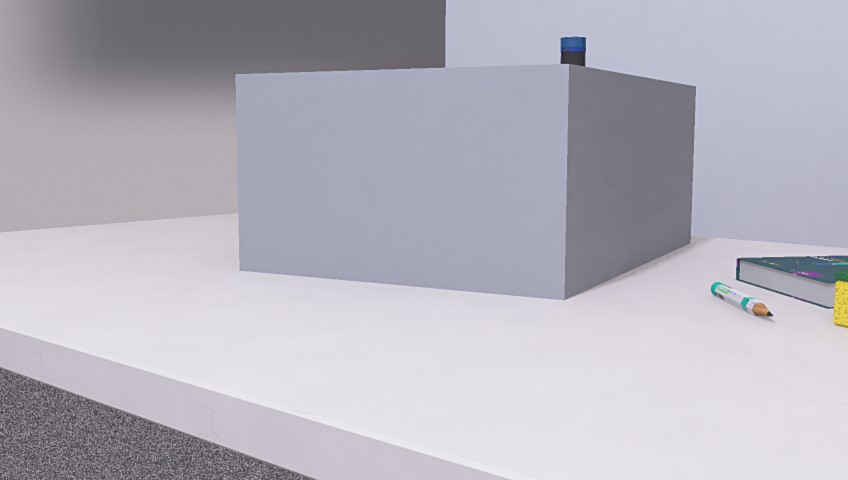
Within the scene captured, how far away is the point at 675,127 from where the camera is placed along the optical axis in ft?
3.138

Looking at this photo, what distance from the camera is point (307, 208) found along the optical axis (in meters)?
0.796

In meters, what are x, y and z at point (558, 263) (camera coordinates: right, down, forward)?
(0.098, 0.017, 0.695)

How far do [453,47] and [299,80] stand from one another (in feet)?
3.223

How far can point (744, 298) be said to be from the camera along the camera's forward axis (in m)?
0.653

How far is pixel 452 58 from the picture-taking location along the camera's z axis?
1735mm

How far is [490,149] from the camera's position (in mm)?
711

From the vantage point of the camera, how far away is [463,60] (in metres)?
1.719

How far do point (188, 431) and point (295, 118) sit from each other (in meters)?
0.371

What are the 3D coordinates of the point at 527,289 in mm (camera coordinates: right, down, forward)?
(77, 37, 709)

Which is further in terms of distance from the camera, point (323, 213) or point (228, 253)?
point (228, 253)

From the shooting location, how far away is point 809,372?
49.1 cm

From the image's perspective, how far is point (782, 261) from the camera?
76.7 cm

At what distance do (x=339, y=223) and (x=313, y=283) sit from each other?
54mm

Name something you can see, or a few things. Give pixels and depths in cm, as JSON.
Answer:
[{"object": "pencil", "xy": [740, 299], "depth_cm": 65.8}]

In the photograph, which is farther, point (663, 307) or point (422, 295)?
point (422, 295)

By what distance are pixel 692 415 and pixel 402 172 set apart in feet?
1.251

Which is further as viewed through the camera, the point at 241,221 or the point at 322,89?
the point at 241,221
